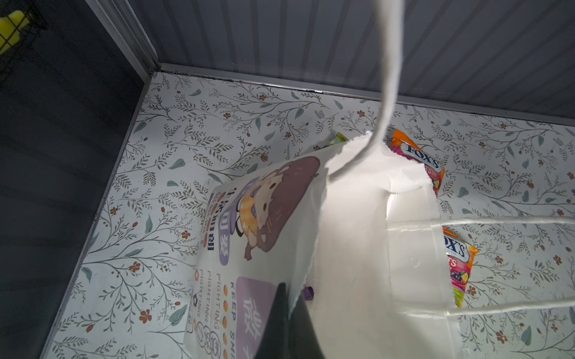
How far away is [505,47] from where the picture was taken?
1.335ft

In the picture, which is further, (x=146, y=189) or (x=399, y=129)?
(x=399, y=129)

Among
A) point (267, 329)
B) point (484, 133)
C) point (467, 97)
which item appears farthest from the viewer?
point (467, 97)

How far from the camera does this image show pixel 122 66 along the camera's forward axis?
436 millimetres

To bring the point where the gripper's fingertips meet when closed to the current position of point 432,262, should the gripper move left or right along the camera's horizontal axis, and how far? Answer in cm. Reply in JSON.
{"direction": "right", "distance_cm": 13.9}

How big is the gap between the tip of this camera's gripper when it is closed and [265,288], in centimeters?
1.7

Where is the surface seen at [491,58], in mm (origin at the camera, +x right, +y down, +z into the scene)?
(435, -243, 430)

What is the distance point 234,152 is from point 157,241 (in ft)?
0.69

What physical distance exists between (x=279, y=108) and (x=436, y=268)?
398 mm

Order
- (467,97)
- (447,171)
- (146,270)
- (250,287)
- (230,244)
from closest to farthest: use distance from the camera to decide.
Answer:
1. (250,287)
2. (230,244)
3. (146,270)
4. (447,171)
5. (467,97)

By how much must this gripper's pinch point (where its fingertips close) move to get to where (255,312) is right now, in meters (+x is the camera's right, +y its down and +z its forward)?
(-0.017, 0.017, 0.017)

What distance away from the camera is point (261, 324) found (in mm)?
104

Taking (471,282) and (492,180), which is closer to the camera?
(471,282)

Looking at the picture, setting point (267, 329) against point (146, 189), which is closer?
point (267, 329)

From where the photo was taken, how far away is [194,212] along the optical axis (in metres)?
0.38

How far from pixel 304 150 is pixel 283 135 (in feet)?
0.19

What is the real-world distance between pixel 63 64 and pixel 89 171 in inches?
6.56

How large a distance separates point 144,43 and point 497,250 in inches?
33.49

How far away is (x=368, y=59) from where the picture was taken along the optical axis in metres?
0.46

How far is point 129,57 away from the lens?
447mm

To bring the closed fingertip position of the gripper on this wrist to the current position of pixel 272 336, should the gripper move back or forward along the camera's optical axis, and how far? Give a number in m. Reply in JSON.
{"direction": "back", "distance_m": 0.030}

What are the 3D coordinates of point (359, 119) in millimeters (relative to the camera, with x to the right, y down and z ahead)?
(170, -134, 479)

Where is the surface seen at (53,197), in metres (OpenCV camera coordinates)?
(-0.373, 0.026, 0.320)

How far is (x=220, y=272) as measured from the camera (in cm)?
16.2

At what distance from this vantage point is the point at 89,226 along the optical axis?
38.3 centimetres

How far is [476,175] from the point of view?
45.6 centimetres

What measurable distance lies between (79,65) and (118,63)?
0.304ft
